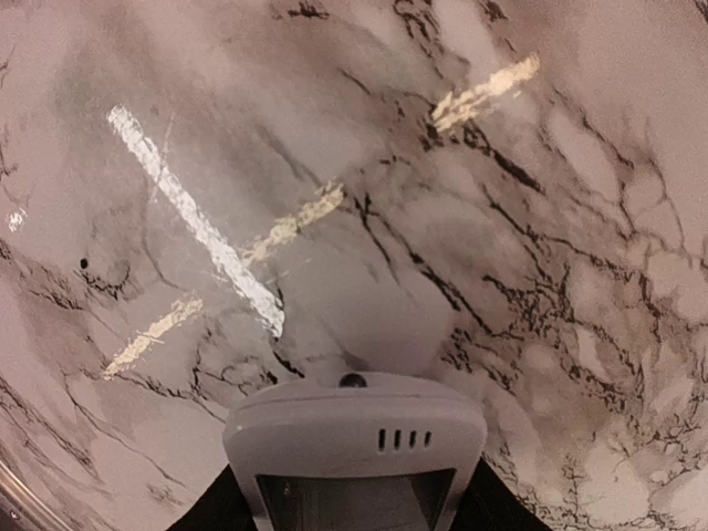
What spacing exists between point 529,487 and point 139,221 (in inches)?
5.42

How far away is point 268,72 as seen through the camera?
0.223 ft

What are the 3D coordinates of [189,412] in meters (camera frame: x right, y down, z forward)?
(-0.046, 0.044, 0.101)

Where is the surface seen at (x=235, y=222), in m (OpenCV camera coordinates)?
(-0.024, -0.009, 0.079)

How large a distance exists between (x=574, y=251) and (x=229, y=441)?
79 mm

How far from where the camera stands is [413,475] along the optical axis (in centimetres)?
6.7

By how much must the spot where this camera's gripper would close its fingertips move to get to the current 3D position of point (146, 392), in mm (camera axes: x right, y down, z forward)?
(-63, -12, 7)

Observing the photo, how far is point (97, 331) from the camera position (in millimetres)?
95

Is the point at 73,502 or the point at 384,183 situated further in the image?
the point at 73,502

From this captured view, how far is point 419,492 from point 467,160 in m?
0.07

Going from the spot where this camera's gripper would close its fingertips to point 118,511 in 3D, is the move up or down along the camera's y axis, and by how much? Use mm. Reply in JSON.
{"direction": "down", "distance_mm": 71}

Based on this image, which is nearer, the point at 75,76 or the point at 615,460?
the point at 75,76

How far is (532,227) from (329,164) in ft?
0.14

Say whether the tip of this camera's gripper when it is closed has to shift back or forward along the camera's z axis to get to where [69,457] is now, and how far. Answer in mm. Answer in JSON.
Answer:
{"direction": "forward", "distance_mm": 32}

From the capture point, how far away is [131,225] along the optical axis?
8.2 centimetres

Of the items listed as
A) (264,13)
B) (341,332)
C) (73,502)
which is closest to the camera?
(264,13)

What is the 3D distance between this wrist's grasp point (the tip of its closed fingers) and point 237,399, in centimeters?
3.5

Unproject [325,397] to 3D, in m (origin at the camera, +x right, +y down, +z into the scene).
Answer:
(-0.003, 0.023, 0.061)

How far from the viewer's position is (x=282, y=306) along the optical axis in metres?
0.09

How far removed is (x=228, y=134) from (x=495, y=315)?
69 millimetres

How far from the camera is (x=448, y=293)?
0.08 meters

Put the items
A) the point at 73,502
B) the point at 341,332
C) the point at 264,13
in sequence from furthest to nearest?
the point at 73,502 → the point at 341,332 → the point at 264,13

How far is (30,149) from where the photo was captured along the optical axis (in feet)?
0.26

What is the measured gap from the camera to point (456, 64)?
0.06 meters

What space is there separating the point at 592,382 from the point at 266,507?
86 mm

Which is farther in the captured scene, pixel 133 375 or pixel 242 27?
pixel 133 375

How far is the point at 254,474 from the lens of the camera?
0.06 meters
